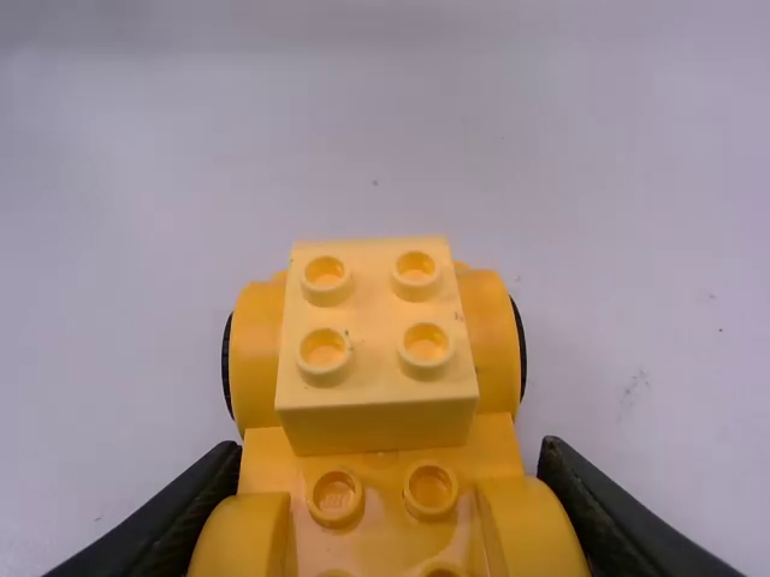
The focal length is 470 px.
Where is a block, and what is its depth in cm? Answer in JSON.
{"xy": [378, 375], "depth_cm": 7.4}
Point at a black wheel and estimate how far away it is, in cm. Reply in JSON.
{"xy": [225, 339], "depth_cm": 9.6}
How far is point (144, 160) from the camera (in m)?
0.183
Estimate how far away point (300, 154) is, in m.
0.183
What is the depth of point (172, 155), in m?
0.185
